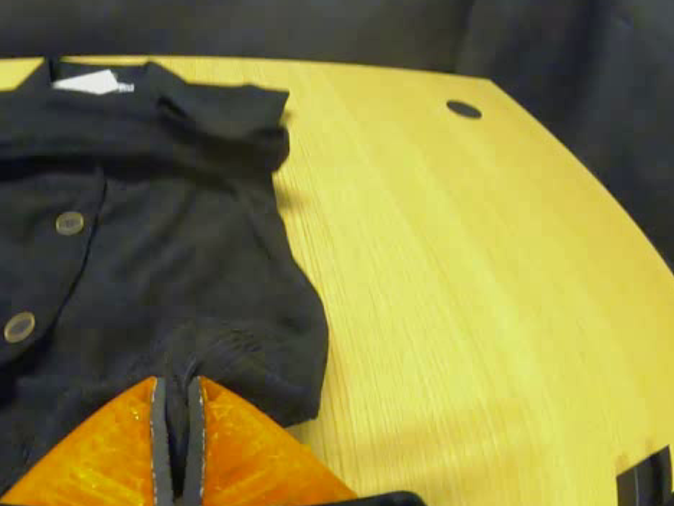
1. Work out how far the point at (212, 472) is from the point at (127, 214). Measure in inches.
10 in
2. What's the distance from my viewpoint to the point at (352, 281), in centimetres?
31 cm
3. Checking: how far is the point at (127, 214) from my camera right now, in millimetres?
297 mm
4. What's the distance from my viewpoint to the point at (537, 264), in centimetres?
37 cm
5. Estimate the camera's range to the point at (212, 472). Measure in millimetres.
94 mm
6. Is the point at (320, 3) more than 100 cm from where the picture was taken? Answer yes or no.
No
